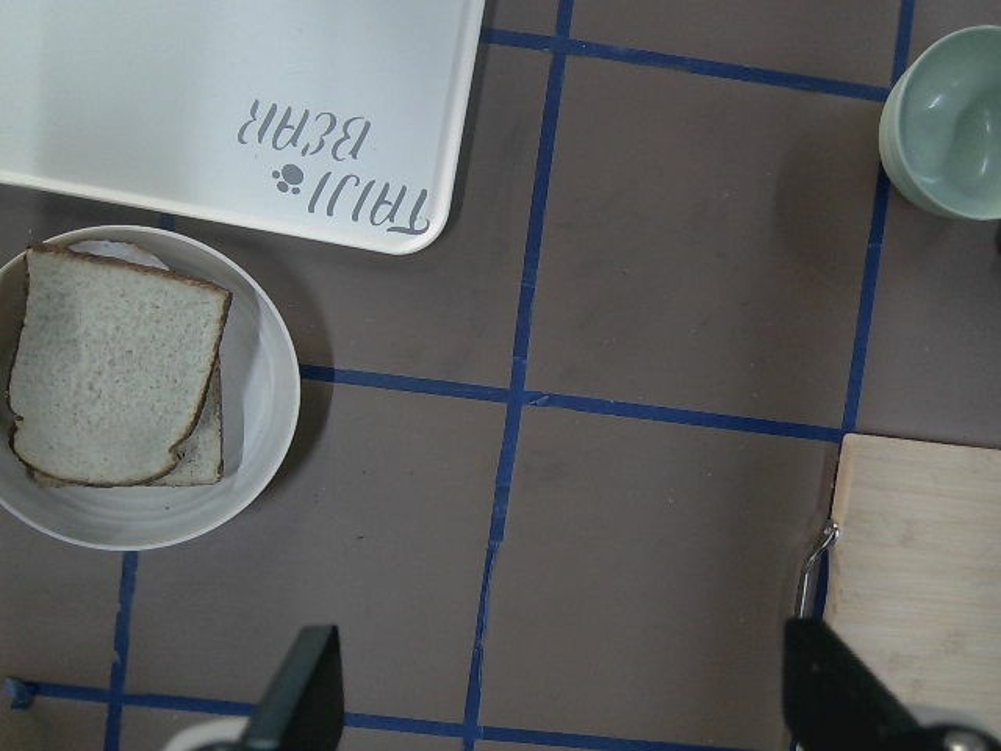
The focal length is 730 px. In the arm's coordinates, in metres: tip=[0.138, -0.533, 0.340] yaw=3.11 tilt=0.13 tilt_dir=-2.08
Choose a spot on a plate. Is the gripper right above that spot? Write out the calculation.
Plate: pixel (96, 517)
Going straight down, the gripper lands at: (494, 462)
Error right in the picture ≈ -0.260 m
Error up in the picture ≈ -0.025 m
Picture right, in the arm's axes = (cos(yaw), sin(yaw)) = (cos(3.11), sin(3.11)) = (-1.000, 0.032)
Picture up, in the arm's axes = (-sin(yaw), cos(yaw)) = (-0.032, -1.000)
Move = error right · picture right + error up · picture up = -0.260 · (-1.000, 0.032) + (-0.025) · (-0.032, -1.000) = (0.261, 0.017) m
New position = tip + move = (0.138, -0.533) + (0.261, 0.017) = (0.399, -0.516) m
Length of the move = √(0.261² + 0.017²) = 0.262 m
Lined up (within 0.02 m)? 0.262 ≥ 0.02, so no
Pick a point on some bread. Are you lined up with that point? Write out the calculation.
Bread: pixel (116, 355)
Going straight down, the gripper lands at: (494, 462)
Error right in the picture ≈ -0.235 m
Error up in the picture ≈ 0.078 m
Picture right, in the arm's axes = (cos(yaw), sin(yaw)) = (cos(3.11), sin(3.11)) = (-1.000, 0.032)
Picture up, in the arm's axes = (-sin(yaw), cos(yaw)) = (-0.032, -1.000)
Move = error right · picture right + error up · picture up = -0.235 · (-1.000, 0.032) + 0.078 · (-0.032, -1.000) = (0.233, -0.086) m
New position = tip + move = (0.138, -0.533) + (0.233, -0.086) = (0.371, -0.619) m
Length of the move = √(0.233² + (-0.086)²) = 0.248 m
Lined up (within 0.02 m)? 0.248 ≥ 0.02, so no
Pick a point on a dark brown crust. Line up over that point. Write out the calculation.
Dark brown crust: pixel (50, 249)
Going straight down, the gripper lands at: (494, 462)
Error right in the picture ≈ -0.271 m
Error up in the picture ≈ 0.144 m
Picture right, in the arm's axes = (cos(yaw), sin(yaw)) = (cos(3.11), sin(3.11)) = (-1.000, 0.032)
Picture up, in the arm's axes = (-sin(yaw), cos(yaw)) = (-0.032, -1.000)
Move = error right · picture right + error up · picture up = -0.271 · (-1.000, 0.032) + 0.144 · (-0.032, -1.000) = (0.266, -0.153) m
New position = tip + move = (0.138, -0.533) + (0.266, -0.153) = (0.404, -0.686) m
Length of the move = √(0.266² + (-0.153)²) = 0.307 m
Lined up before moving (within 0.02 m)? 0.307 ≥ 0.02, so no
